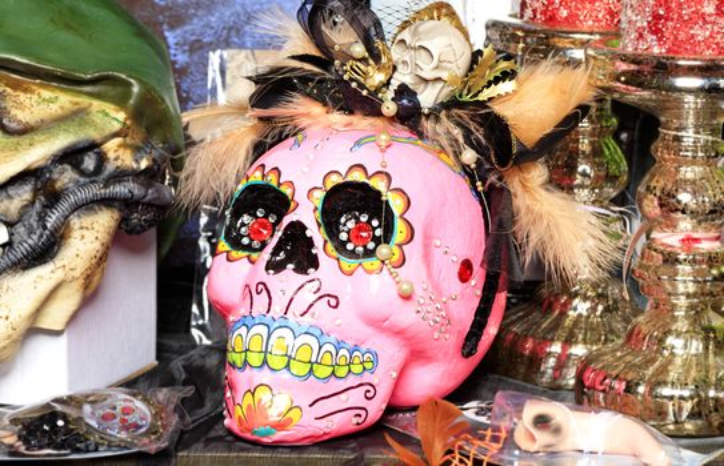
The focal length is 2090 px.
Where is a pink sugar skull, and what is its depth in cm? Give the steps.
Pixel: (344, 286)
Edge pixels: (280, 441), (411, 135)
Apparent size = sqrt((411 - 280)^2 + (441 - 135)^2) = 333 px
Real size: about 17.6 cm
Distance = focal length * real size / apparent size = 2090 * 17.6 / 333 = 110.5 cm
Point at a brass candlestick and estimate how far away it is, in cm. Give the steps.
Pixel: (594, 184)
Edge pixels: (562, 386), (570, 32)
Apparent size = sqrt((570 - 562)^2 + (386 - 32)^2) = 354 px
Real size: about 21.3 cm
Distance = focal length * real size / apparent size = 2090 * 21.3 / 354 = 125.8 cm
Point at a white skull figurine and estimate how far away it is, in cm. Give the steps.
Pixel: (431, 59)
Edge pixels: (420, 104), (444, 21)
Apparent size = sqrt((444 - 420)^2 + (104 - 21)^2) = 86 px
Real size: about 4.7 cm
Distance = focal length * real size / apparent size = 2090 * 4.7 / 86 = 114.2 cm
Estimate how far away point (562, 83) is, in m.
1.155
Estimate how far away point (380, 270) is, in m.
1.093
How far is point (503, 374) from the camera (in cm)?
125.7
